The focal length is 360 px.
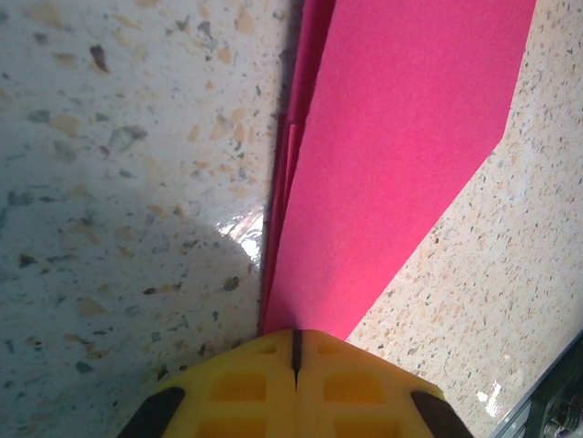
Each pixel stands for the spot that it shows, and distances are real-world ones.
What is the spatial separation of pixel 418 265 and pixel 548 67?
92 millimetres

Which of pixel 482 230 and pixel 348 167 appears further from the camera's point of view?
pixel 482 230

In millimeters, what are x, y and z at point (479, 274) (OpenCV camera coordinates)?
(79, 23, 150)

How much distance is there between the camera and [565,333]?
0.866 feet

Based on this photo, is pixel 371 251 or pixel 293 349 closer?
pixel 293 349

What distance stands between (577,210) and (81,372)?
244 millimetres

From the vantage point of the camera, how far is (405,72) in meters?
0.09

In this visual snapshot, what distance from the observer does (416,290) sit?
0.404 feet

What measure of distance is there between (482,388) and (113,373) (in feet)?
0.64

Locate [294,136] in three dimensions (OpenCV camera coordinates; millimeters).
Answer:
(1, -17, 74)

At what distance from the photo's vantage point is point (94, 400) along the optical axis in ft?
0.22

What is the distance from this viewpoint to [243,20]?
0.208 feet

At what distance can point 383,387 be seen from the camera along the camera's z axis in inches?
2.54

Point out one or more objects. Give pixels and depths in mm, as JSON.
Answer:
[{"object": "paper", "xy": [393, 136], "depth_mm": 92}]

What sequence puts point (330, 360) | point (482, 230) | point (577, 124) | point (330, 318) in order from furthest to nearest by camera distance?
point (577, 124) → point (482, 230) → point (330, 318) → point (330, 360)

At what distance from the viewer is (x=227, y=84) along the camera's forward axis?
0.07 meters

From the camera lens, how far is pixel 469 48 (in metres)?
0.10

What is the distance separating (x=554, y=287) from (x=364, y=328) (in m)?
0.17
